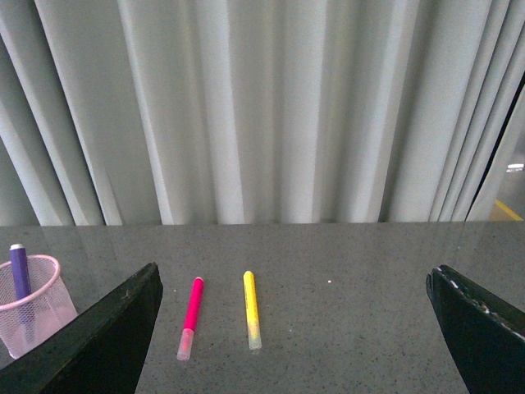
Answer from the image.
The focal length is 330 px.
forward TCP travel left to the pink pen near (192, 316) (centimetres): 23
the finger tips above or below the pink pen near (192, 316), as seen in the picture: above
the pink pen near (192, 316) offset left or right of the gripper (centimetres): left 10
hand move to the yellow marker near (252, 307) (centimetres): left 2 / down 29 / forward 24
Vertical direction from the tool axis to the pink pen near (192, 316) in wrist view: down
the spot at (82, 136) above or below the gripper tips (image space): above
